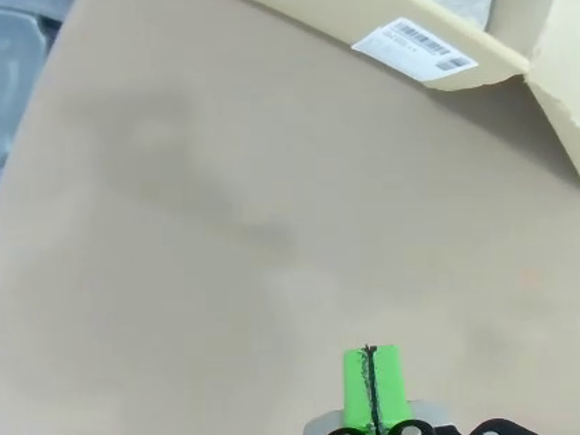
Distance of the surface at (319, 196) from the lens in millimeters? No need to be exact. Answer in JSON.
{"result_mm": 331}

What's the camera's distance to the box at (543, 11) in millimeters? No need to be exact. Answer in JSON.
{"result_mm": 220}

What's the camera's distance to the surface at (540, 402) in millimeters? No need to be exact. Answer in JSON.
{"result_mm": 397}

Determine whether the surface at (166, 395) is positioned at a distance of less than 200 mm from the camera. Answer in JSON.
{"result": false}

